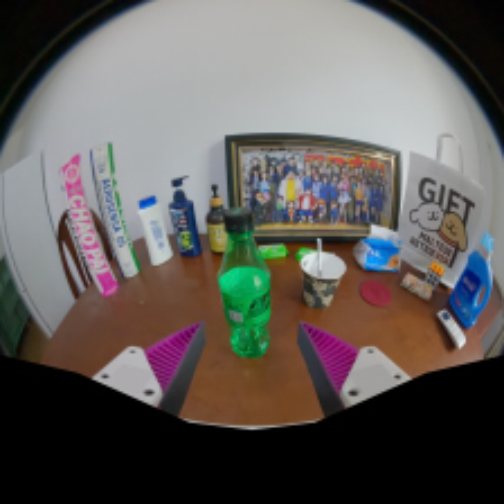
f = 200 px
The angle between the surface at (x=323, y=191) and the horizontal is 78°.
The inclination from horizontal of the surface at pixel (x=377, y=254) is 70°.
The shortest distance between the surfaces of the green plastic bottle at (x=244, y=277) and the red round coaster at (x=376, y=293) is 25.8cm.
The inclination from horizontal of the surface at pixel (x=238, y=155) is 86°.
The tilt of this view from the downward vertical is 59°.
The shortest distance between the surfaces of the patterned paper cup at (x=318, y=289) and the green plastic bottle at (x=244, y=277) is 12.5cm.
